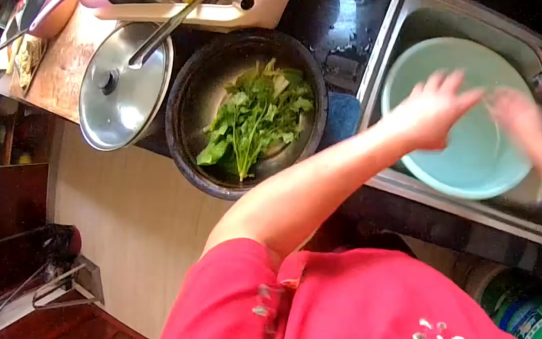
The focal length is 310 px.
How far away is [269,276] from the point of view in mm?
227

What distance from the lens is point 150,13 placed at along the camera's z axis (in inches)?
18.58

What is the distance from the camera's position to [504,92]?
329 millimetres

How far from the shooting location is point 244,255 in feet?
0.753

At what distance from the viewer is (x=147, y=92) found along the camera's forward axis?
2.157 feet

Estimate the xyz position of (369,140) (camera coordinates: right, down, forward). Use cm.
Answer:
(9.8, -3.1, 29.8)

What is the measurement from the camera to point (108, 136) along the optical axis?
0.553 metres

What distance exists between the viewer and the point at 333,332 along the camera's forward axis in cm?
20.6

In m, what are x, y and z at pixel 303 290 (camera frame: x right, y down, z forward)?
(0.027, 0.110, 0.267)

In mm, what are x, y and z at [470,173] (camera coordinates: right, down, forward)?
(423, 0, 558)

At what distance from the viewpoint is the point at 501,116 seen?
1.074ft

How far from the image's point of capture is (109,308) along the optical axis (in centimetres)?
187.6
